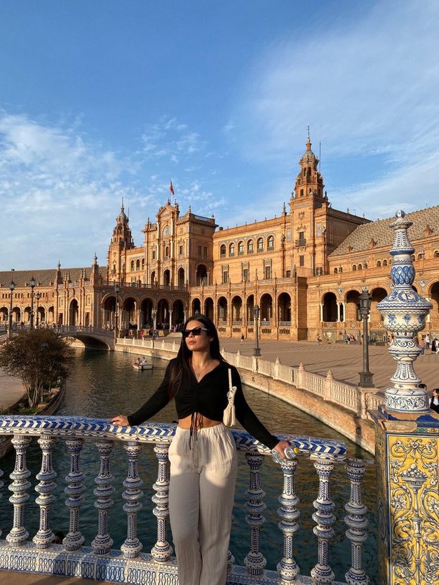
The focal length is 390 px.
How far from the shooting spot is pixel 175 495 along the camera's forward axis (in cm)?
257

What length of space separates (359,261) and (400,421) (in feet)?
147

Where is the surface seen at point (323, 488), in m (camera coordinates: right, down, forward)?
(0.76, 1.43, 2.84)

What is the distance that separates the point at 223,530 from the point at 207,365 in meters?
1.10

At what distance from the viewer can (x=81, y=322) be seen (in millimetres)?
52062

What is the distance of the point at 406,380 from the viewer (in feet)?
9.07

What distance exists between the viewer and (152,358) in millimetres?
36781

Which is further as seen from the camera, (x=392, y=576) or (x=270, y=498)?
(x=270, y=498)

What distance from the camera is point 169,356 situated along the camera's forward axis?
3488 cm

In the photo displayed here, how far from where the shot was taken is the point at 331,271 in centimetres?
4772

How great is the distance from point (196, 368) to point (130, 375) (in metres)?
25.7

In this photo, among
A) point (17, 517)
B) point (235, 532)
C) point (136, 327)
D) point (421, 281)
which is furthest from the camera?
point (136, 327)

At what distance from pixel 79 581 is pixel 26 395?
16.2m

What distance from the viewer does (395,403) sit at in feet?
9.04

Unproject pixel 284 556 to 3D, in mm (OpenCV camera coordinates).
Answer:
(504, 2033, 3010)

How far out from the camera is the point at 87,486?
9844 millimetres

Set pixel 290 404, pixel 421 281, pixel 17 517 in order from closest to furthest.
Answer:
1. pixel 17 517
2. pixel 290 404
3. pixel 421 281

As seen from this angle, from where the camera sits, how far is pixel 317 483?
31.4 ft

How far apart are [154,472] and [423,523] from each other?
9.22 meters

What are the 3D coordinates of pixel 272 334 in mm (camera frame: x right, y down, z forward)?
(6343, 4961, 46375)

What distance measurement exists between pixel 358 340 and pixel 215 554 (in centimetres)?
3710

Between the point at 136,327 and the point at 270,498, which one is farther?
the point at 136,327

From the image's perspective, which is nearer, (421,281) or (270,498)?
(270,498)
